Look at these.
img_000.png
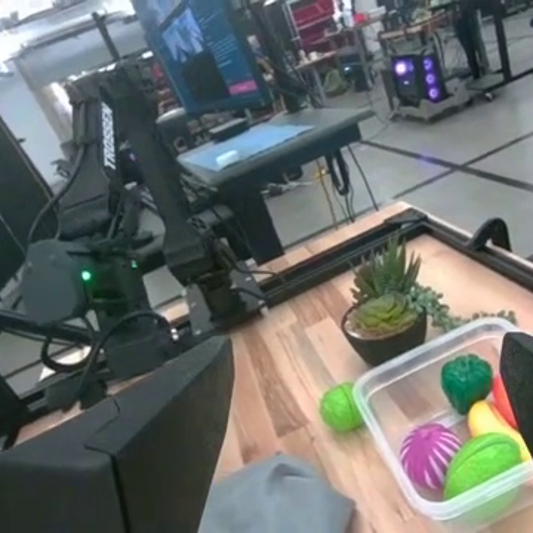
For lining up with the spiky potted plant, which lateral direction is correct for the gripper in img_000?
Right.
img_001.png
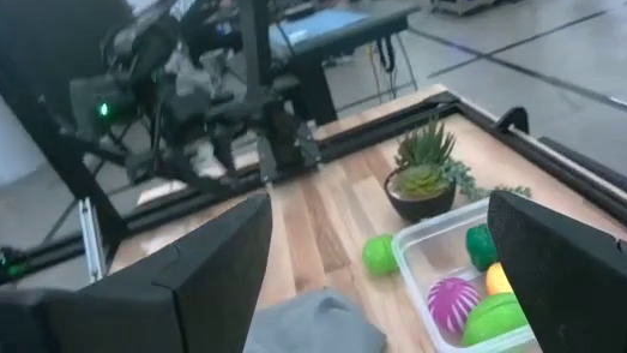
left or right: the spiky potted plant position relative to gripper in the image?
Right.
